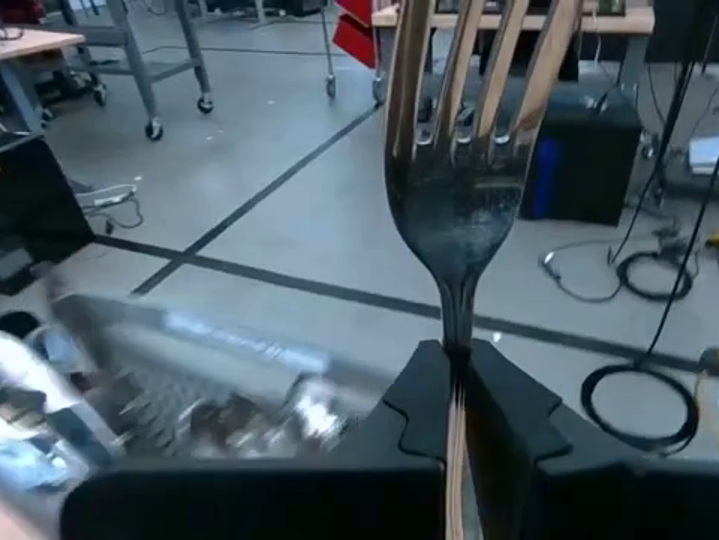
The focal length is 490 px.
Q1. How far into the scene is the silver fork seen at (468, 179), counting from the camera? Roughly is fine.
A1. ~0.10 m

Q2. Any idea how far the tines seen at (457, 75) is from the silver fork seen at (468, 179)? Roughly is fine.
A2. ~0.02 m

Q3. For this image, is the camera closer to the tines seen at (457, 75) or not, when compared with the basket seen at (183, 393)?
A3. yes

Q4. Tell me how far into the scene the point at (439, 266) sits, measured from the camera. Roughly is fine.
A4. ~0.10 m

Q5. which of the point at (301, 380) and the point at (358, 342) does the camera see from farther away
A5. the point at (358, 342)

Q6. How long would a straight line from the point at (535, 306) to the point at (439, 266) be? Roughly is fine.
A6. ~1.77 m

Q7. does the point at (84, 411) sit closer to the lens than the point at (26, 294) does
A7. yes

